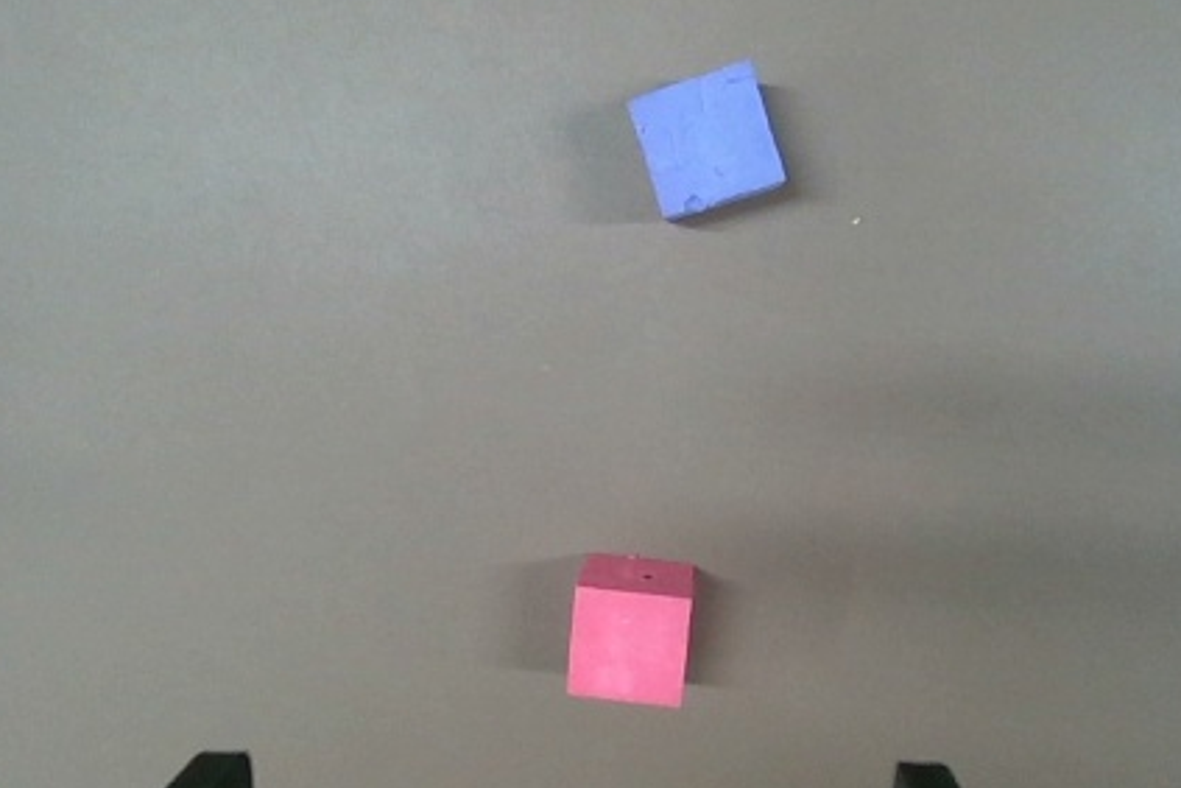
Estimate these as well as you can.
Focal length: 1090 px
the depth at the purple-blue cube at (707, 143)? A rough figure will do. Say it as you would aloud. fifty-one centimetres
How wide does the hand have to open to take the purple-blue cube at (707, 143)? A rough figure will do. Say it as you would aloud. six centimetres
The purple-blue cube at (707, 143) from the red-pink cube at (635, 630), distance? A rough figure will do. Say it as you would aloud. twenty-four centimetres
